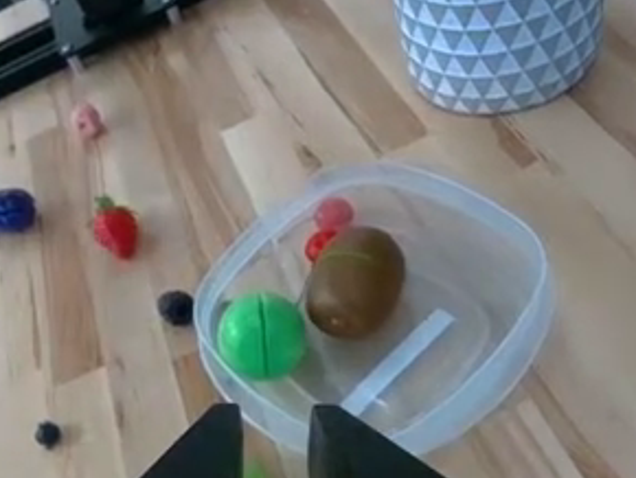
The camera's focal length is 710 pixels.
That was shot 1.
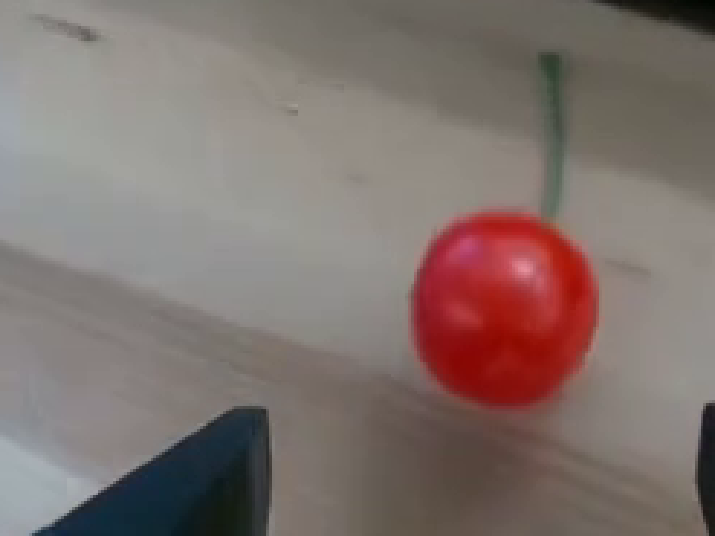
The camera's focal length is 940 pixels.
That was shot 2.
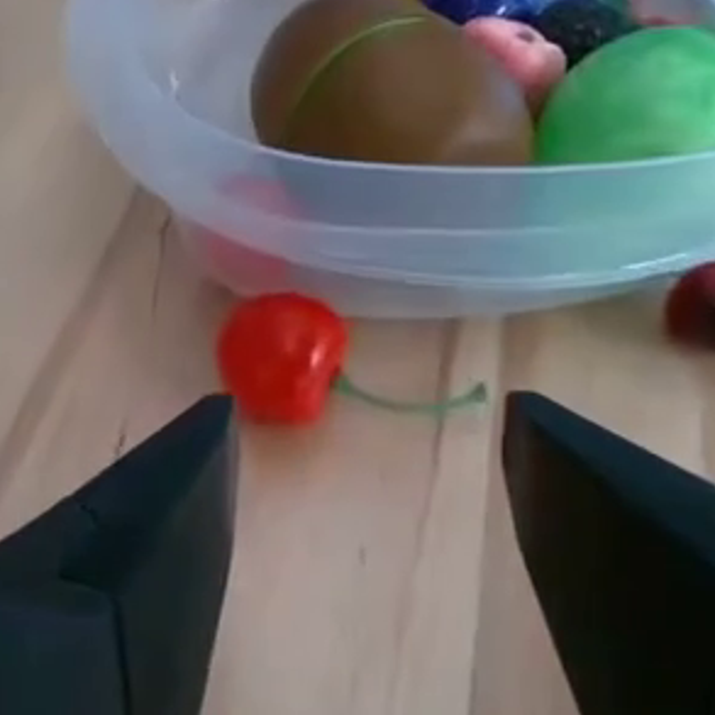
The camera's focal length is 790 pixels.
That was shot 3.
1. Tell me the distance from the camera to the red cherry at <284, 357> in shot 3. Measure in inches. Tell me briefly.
6.0 in.
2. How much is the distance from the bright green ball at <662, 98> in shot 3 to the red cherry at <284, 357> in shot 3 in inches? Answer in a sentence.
I'd say 3.7 in.
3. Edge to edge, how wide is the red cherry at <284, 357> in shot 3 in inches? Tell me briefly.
1.0 in
